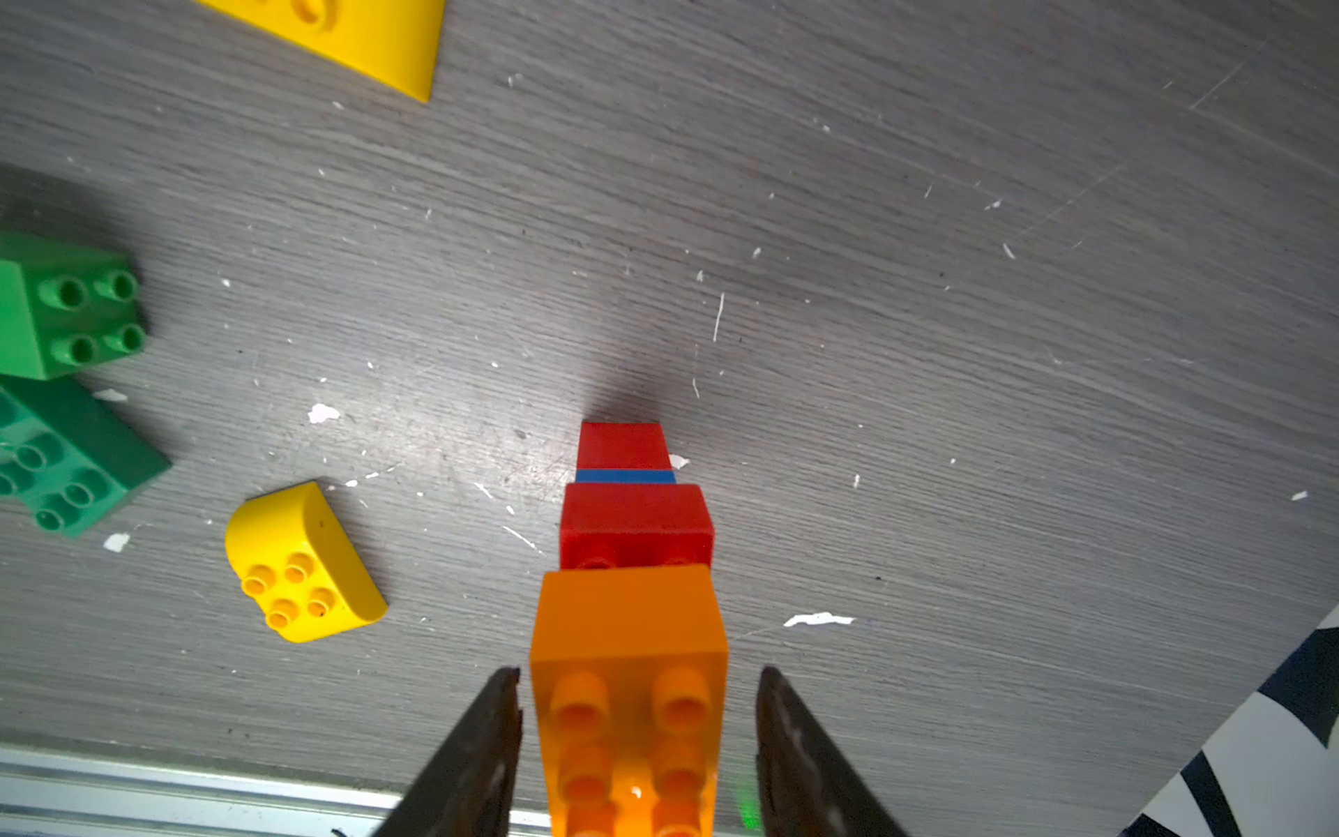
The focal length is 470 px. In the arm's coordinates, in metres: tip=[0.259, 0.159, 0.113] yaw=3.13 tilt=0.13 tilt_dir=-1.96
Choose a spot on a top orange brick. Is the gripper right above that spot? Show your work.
Top orange brick: at (630, 637)
Where the gripper would land: (648, 690)
Offset right in the picture ≈ -0.004 m
Offset up in the picture ≈ 0.026 m
Picture right, in the arm's axes = (cos(yaw), sin(yaw)) = (cos(3.13), sin(3.13)) = (-1.000, 0.012)
Picture up, in the arm's axes = (-sin(yaw), cos(yaw)) = (-0.012, -1.000)
Move = offset right * picture right + offset up * picture up = -0.004 * (-1.000, 0.012) + 0.026 * (-0.012, -1.000) = (0.004, -0.026) m
New position = tip + move = (0.259, 0.159) + (0.004, -0.026) = (0.263, 0.133) m
Length of the move = sqrt(0.004^2 + (-0.026)^2) = 0.026 m
Lined up (within 0.02 m)? 0.026 >= 0.02, so no
